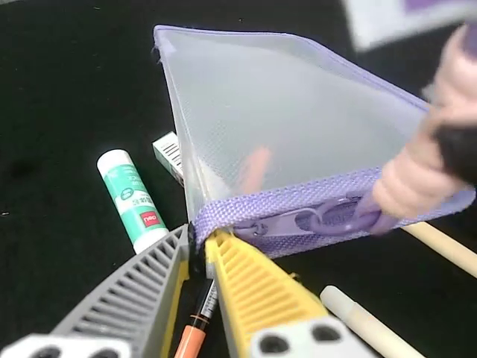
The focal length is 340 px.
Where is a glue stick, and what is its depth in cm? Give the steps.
Pixel: (133, 195)
Endpoints: (115, 206), (146, 190)
Apparent span = sqrt((146 - 115)**2 + (206 - 190)**2) = 35 px
Actual span ~ 1.9 cm
Depth = focal length * actual span / apparent span = 340 * 1.9 / 35 = 18.5 cm
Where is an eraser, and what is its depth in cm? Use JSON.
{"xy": [169, 151], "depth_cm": 20.6}
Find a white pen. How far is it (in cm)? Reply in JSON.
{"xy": [365, 321], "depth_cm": 17.2}
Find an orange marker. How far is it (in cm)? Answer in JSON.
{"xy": [192, 331], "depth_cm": 16.4}
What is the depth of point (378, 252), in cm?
19.7
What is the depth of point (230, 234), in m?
0.124
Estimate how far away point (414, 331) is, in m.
0.174
